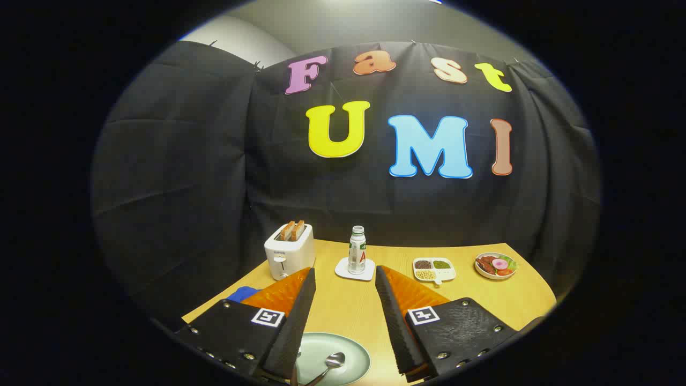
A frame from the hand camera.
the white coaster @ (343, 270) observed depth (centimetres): 59
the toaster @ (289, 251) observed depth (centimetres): 46
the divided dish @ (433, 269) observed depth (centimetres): 56
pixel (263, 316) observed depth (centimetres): 6
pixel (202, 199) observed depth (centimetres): 68
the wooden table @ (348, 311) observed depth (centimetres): 39
